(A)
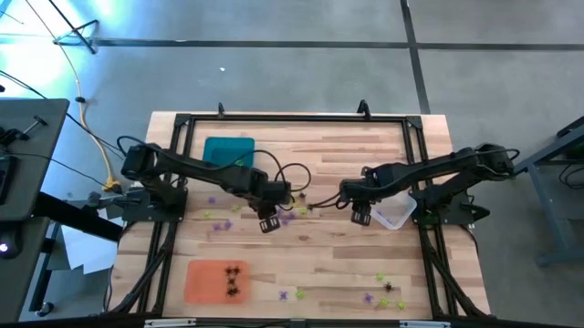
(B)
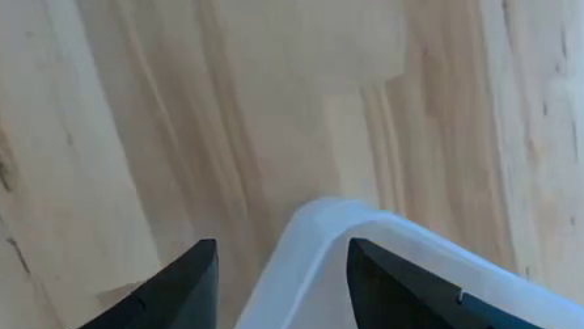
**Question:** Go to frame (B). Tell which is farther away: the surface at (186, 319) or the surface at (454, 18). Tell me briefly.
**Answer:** I think the surface at (454, 18).

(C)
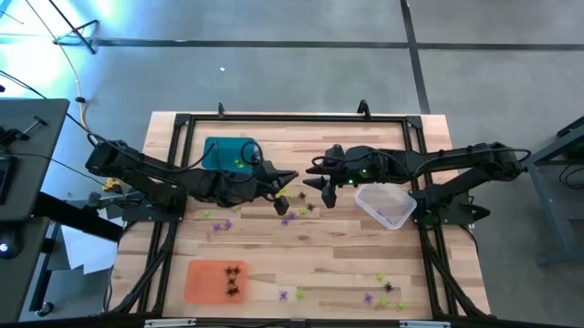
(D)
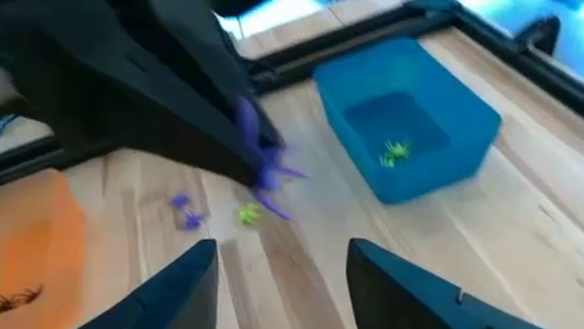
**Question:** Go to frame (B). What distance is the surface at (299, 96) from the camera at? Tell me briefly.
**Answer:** Depth: 187 mm.

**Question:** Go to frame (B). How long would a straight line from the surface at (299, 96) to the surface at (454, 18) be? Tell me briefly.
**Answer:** Approximately 77 mm.

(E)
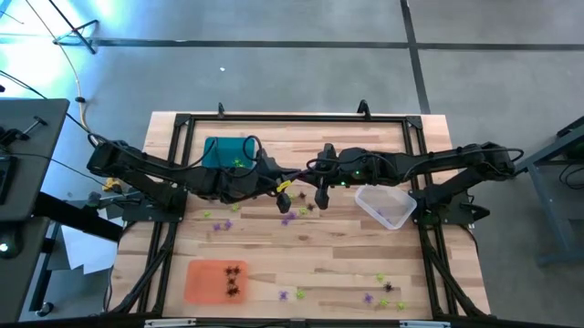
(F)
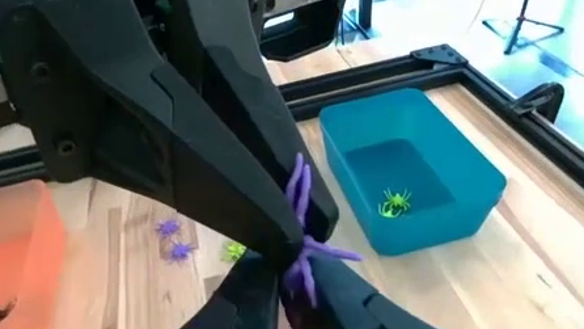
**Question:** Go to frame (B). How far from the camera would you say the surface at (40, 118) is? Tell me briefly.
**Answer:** Around 167 mm.

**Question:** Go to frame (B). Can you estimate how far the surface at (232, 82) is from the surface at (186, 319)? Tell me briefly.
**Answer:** About 128 mm, straight-line.

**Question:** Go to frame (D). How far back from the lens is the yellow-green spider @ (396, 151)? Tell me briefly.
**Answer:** 492 mm.

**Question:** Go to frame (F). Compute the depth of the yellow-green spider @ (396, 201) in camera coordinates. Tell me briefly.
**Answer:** About 477 mm from the camera.

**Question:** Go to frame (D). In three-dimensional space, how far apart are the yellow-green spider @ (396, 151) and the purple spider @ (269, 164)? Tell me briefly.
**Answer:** Just about 393 mm.

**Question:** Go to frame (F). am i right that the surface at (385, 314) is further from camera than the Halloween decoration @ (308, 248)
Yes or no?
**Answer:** no

